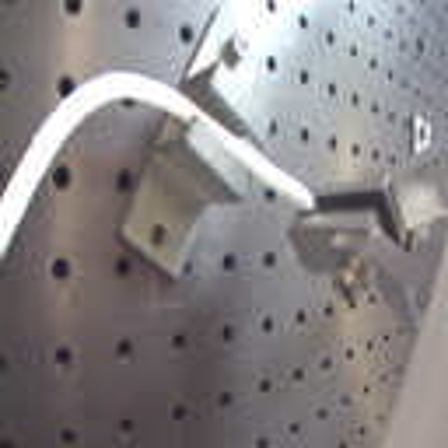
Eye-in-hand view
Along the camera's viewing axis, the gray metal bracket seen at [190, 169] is 5.4in out.
